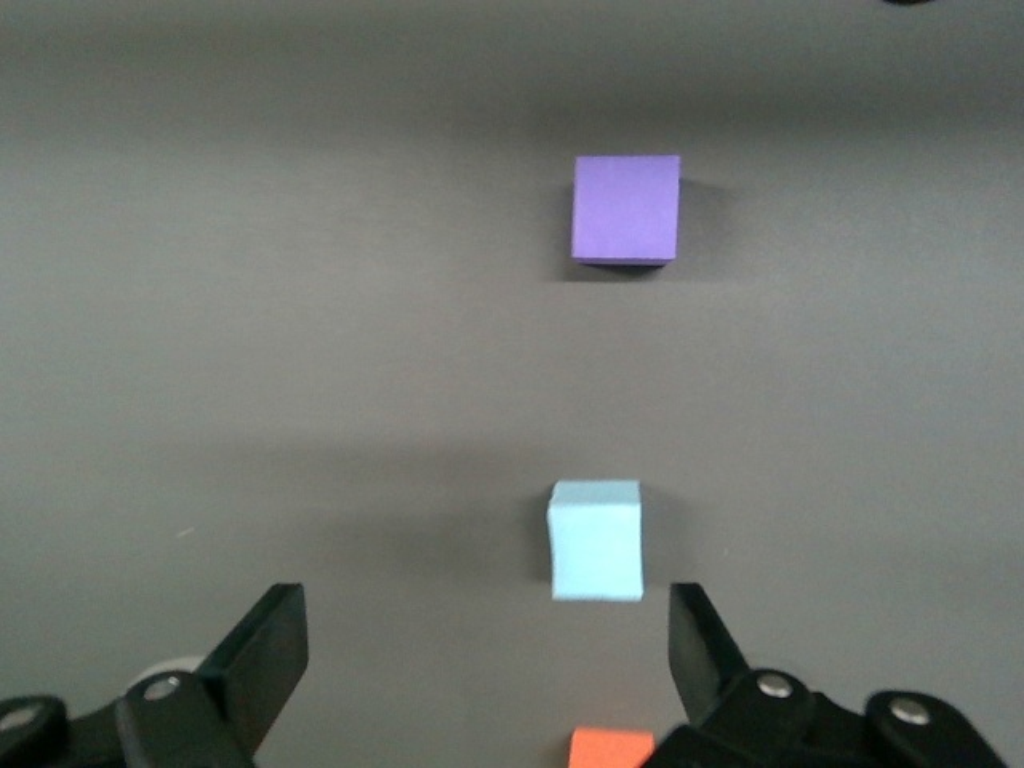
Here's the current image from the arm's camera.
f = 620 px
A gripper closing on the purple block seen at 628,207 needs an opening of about 6.3 cm.
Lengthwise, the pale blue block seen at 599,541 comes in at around 8.1 cm.
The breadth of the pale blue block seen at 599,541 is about 5.8 cm.
